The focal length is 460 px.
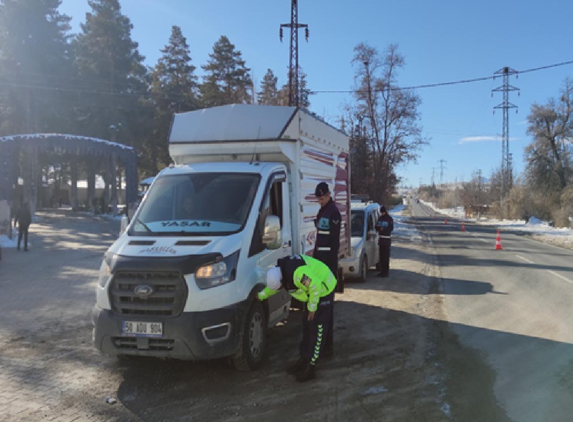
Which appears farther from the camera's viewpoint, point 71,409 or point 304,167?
point 304,167

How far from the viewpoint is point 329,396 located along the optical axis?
15.6 feet

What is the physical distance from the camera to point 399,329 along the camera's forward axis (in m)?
7.28

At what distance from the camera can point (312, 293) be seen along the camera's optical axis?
5.17 m

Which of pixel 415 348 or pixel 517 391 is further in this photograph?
pixel 415 348

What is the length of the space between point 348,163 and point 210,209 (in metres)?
5.35

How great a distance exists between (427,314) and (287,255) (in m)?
3.48

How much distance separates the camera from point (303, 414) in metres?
4.36

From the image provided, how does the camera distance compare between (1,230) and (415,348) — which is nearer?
(415,348)

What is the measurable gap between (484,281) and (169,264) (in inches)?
379

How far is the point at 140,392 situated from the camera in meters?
5.02

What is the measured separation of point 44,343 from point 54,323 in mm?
1187

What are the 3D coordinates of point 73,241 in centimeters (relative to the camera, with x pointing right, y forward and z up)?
(-993, 2242, -143)

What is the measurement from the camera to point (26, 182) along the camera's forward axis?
35.4 m

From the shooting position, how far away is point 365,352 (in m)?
6.17

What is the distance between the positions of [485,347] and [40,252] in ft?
55.1

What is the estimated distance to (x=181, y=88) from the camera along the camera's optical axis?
4390 centimetres

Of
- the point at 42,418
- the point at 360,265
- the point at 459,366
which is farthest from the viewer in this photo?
the point at 360,265

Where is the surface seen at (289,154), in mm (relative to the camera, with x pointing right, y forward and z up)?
(47, 6821, 821)

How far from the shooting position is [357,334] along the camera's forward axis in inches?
276

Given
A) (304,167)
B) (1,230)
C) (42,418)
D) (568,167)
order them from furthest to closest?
(568,167)
(1,230)
(304,167)
(42,418)

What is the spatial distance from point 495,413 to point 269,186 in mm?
3670

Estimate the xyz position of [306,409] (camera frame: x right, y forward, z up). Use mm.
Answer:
(195, 4476, -1938)
